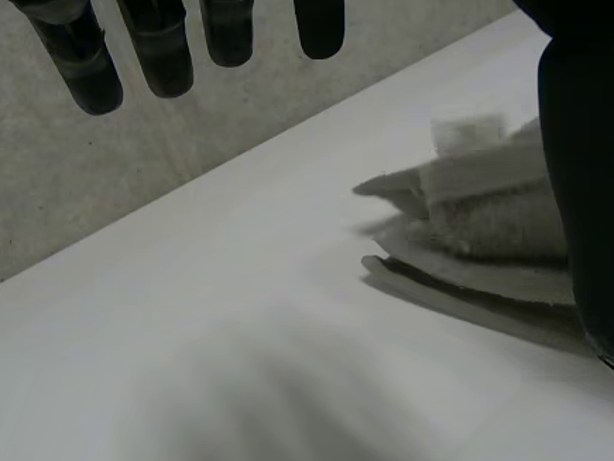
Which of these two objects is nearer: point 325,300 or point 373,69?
point 325,300

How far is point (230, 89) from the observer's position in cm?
69.6

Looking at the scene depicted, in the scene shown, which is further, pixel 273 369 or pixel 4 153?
pixel 4 153

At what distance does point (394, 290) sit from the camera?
359 millimetres

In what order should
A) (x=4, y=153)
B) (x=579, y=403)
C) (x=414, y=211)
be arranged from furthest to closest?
(x=4, y=153), (x=414, y=211), (x=579, y=403)

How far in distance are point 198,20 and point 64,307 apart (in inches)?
14.09

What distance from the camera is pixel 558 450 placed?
22.3cm

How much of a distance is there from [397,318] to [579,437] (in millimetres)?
129

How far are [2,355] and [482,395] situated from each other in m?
0.39

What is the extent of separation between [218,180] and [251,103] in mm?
119

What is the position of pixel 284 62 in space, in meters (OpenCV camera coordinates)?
(-0.028, -0.213, 0.726)

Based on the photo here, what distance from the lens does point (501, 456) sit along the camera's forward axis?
0.756 feet

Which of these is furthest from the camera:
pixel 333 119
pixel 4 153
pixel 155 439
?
pixel 333 119

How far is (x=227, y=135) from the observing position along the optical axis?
705mm

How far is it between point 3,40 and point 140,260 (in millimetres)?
258

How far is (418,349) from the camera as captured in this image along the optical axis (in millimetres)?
303

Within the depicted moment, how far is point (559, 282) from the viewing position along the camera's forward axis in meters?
0.29

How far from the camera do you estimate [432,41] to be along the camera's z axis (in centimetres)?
84.1

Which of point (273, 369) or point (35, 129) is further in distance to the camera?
point (35, 129)

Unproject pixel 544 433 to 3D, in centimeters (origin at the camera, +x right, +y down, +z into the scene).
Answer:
(10.5, 8.9, 23.3)

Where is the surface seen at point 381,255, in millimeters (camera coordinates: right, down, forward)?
(55, 18, 400)

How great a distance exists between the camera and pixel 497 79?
2.108 feet

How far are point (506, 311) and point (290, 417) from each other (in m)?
0.14
